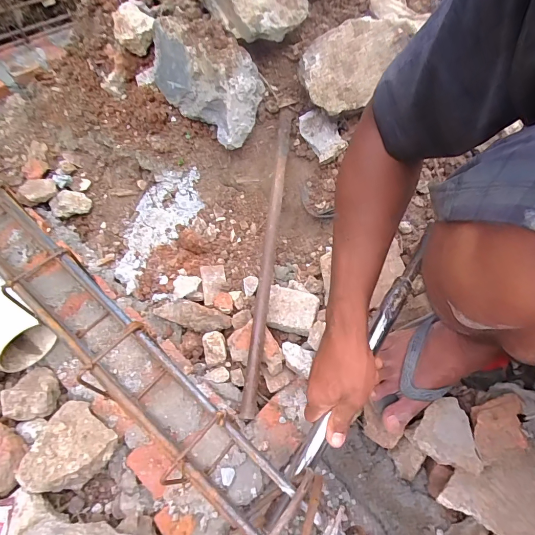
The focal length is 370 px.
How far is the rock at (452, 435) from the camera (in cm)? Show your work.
Endpoints: (448, 396), (474, 474)
Physical size: about 11.1 cm
Size in pixels = sqrt((474 - 448)^2 + (474 - 396)^2) = 82 px
Depth = focal length * physical size / size in pixels = 370 * 11.1 / 82 = 50.1 cm
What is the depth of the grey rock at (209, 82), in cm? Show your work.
Endpoints: (153, 25), (255, 119)
Physical size: about 26.4 cm
Size in pixels = sqrt((255 - 153)^2 + (119 - 25)^2) = 139 px
Depth = focal length * physical size / size in pixels = 370 * 26.4 / 139 = 70.3 cm
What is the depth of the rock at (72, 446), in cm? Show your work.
Endpoints: (100, 420), (28, 492)
Physical size: about 14.1 cm
Size in pixels = sqrt((100 - 28)^2 + (492 - 420)^2) = 102 px
Depth = focal length * physical size / size in pixels = 370 * 14.1 / 102 = 51.1 cm
